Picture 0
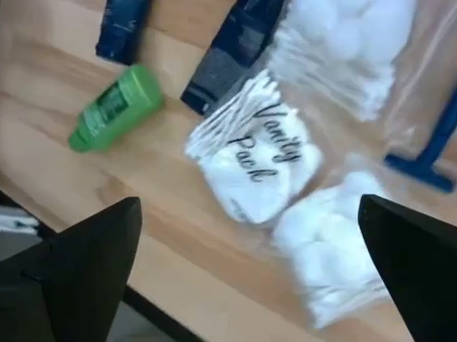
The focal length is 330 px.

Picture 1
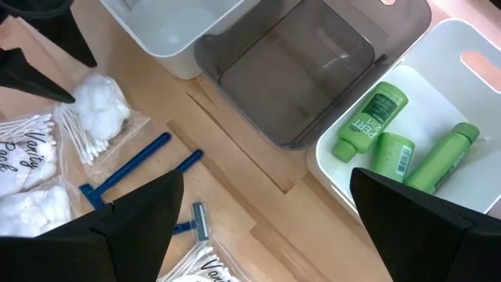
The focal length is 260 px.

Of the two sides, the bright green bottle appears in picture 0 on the left.
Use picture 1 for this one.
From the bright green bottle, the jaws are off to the left as seen in the photo.
